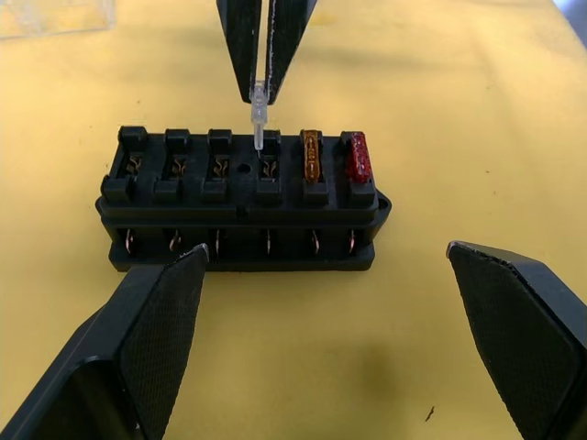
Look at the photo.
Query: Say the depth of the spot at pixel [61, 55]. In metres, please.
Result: 0.205 metres
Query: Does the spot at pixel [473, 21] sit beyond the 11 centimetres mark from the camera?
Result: yep
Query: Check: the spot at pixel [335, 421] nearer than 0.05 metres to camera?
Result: nope
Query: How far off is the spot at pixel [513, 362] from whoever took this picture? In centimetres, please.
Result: 7.3 centimetres
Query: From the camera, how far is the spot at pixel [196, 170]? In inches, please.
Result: 4.9 inches
